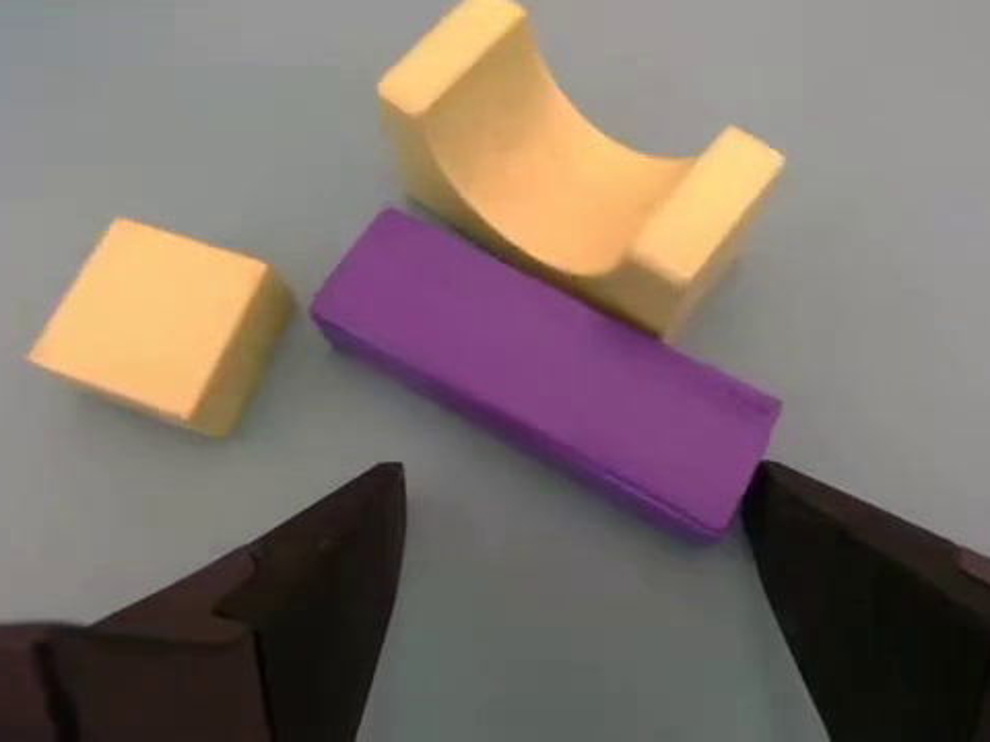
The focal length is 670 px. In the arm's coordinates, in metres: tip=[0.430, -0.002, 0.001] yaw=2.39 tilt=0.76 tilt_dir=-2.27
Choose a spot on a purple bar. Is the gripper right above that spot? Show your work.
Purple bar: pixel (543, 372)
Where the gripper would land: (571, 487)
Error right in the image ≈ -0.004 m
Error up in the image ≈ 0.016 m
Image right, in the arm's axes = (cos(yaw), sin(yaw)) = (cos(2.39), sin(2.39)) = (-0.731, 0.683)
Image up, in the arm's axes = (-sin(yaw), cos(yaw)) = (-0.683, -0.731)
Move = error right × image right + error up × image up = -0.004 × (-0.731, 0.683) + 0.016 × (-0.683, -0.731) = (-0.008, -0.014) m
Goal = tip + move = (0.430, -0.002) + (-0.008, -0.014) = (0.422, -0.016) m
Length of the move = √((-0.008)² + (-0.014)²) = 0.016 m
Lined up (within 0.02 m)? 0.016 < 0.02, so yes
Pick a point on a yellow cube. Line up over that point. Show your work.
Yellow cube: pixel (161, 326)
Where the gripper would land: (571, 487)
Error right in the image ≈ -0.066 m
Error up in the image ≈ 0.024 m
Image right, in the arm's axes = (cos(yaw), sin(yaw)) = (cos(2.39), sin(2.39)) = (-0.731, 0.683)
Image up, in the arm's axes = (-sin(yaw), cos(yaw)) = (-0.683, -0.731)
Move = error right × image right + error up × image up = -0.066 × (-0.731, 0.683) + 0.024 × (-0.683, -0.731) = (0.032, -0.063) m
Goal = tip + move = (0.430, -0.002) + (0.032, -0.063) = (0.462, -0.065) m
Length of the move = √(0.032² + (-0.063)²) = 0.071 m
Lined up to begin with (within 0.02 m)? 0.071 ≥ 0.02, so no
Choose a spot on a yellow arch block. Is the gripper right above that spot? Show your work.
Yellow arch block: pixel (572, 167)
Where the gripper would land: (571, 487)
Error right in the image ≈ 0.002 m
Error up in the image ≈ 0.055 m
Image right, in the arm's axes = (cos(yaw), sin(yaw)) = (cos(2.39), sin(2.39)) = (-0.731, 0.683)
Image up, in the arm's axes = (-sin(yaw), cos(yaw)) = (-0.683, -0.731)
Move = error right × image right + error up × image up = 0.002 × (-0.731, 0.683) + 0.055 × (-0.683, -0.731) = (-0.039, -0.039) m
Goal = tip + move = (0.430, -0.002) + (-0.039, -0.039) = (0.391, -0.041) m
Length of the move = √((-0.039)² + (-0.039)²) = 0.055 m
Lined up (within 0.02 m)? 0.055 ≥ 0.02, so no
